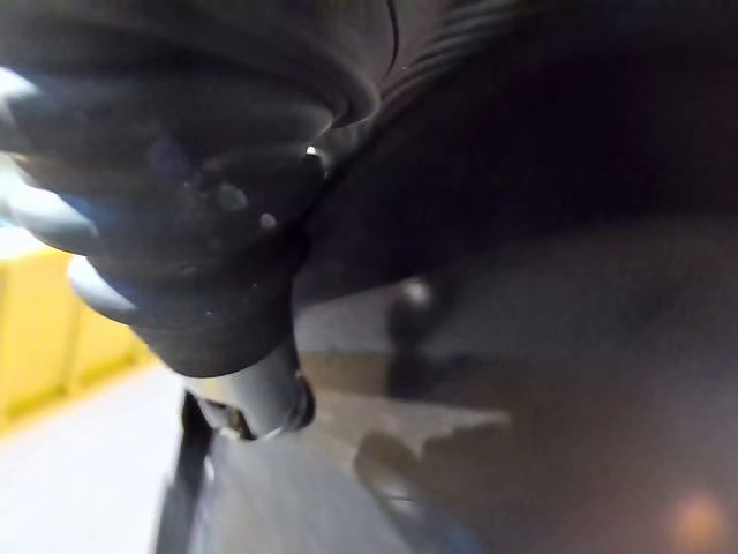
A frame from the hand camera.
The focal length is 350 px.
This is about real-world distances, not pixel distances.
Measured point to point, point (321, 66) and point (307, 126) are 11 mm apart.
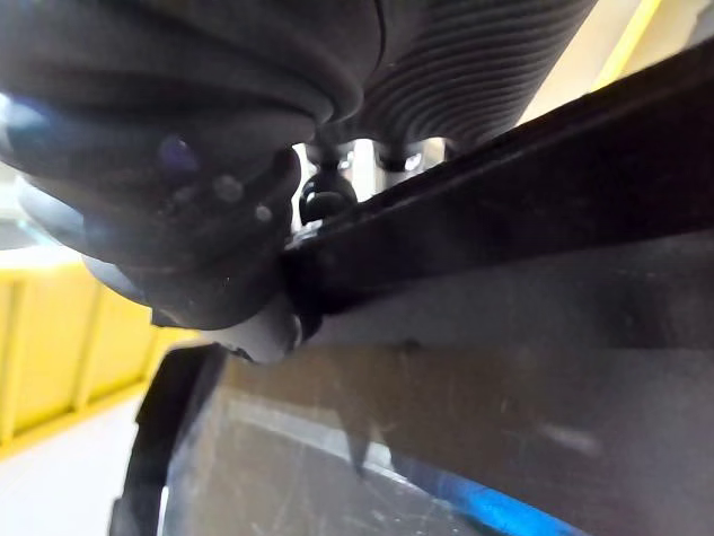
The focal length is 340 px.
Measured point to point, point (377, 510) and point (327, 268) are 67 mm apart.
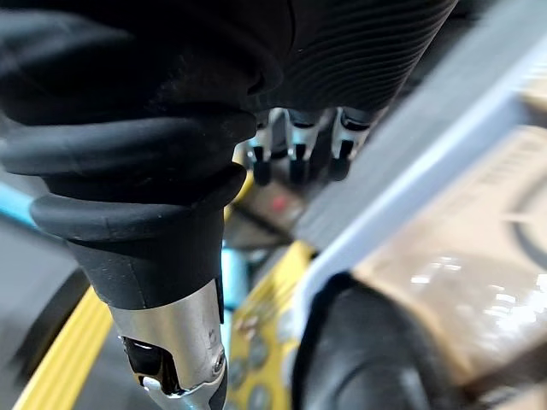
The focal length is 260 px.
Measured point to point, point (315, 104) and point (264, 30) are 45 mm apart.
